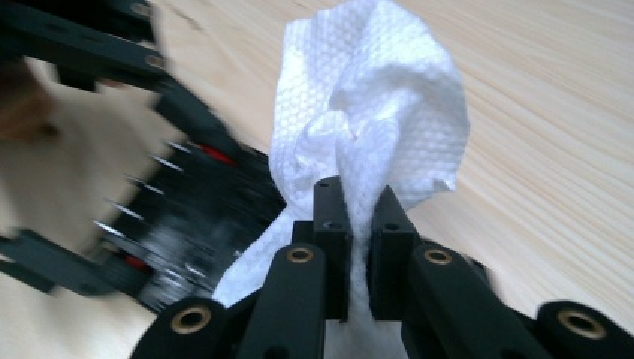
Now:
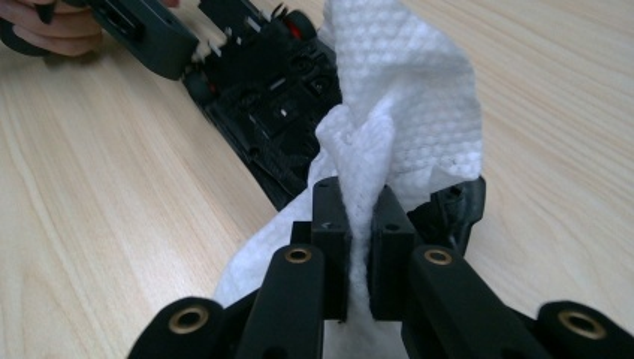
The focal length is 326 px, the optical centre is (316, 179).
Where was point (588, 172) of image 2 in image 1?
[597, 276]
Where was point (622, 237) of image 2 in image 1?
out of view
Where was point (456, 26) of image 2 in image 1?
hidden
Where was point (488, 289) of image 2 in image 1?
on the gripper
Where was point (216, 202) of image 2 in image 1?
hidden
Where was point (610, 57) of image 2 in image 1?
[599, 138]
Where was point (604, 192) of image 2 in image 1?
[617, 301]
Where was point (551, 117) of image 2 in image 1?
[551, 207]
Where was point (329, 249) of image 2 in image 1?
on the gripper
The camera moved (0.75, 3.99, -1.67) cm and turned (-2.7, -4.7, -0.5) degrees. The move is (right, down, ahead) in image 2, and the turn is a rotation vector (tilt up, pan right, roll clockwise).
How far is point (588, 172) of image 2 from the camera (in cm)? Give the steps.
Match in image 1: (597, 276)
Lens distortion: small
With the camera's turn undone = (597, 276) rotated by (2.7, 4.7, 0.5) degrees = (642, 269)
Parallax in y = 269 - 172 = 97 px
Pixels from centre = 269 - 179 = 90 px
Depth = (focal length × move down - pixels from centre × move ahead) / parallax = (326 × 3.99 - 90 × (-1.67)) / 97 = (1300.74 - (-150.3)) / 97 = 1451.04 / 97 = 15.0 cm
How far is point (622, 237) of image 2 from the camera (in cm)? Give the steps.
Match in image 1: out of view, so can't triangulate
Depth by eye ≈ 13.2 cm
